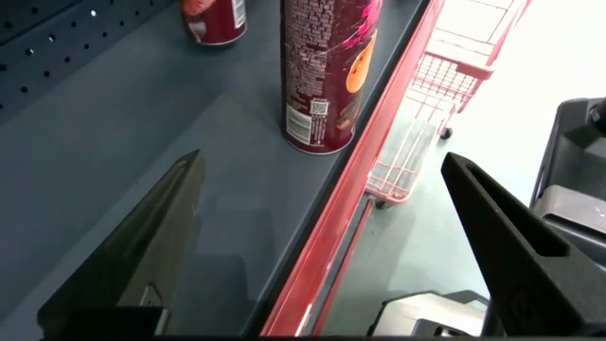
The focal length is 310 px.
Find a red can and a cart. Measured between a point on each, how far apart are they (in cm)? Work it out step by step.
Red can: pixel (213, 17), depth ~ 29.0 cm
Cart: pixel (453, 71), depth ~ 70.9 cm
Gap across the image ~ 44.0 cm
Depth gap = 70.9 - 29.0 = 41.9 cm
Straight-line distance = sqrt(gap across the image**2 + depth gap**2) = sqrt(44.0**2 + 41.9**2) = 60.8 cm
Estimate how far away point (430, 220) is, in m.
1.233
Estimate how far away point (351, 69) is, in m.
0.201
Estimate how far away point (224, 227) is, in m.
0.225
